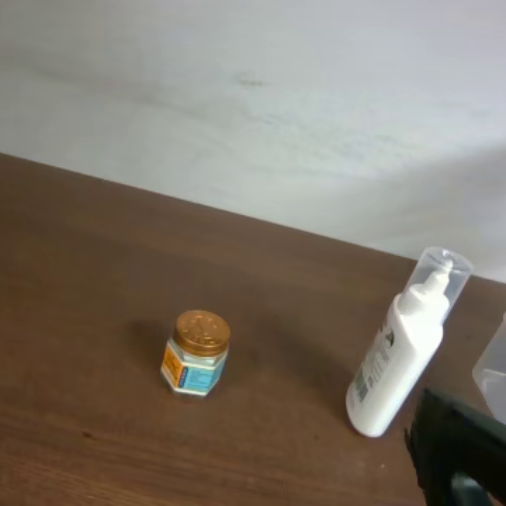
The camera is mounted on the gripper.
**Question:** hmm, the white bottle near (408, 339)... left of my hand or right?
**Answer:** Right.

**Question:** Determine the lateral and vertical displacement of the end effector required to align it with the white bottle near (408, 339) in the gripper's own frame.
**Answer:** Right by 5.2 inches / down by 3.9 inches.

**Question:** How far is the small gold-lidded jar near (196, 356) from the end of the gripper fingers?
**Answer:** 8.3 inches.

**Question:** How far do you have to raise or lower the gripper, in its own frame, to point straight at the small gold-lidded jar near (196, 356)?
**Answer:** Down by 4.8 inches.

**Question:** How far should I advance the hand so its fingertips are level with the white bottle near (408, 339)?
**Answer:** 6.2 inches.

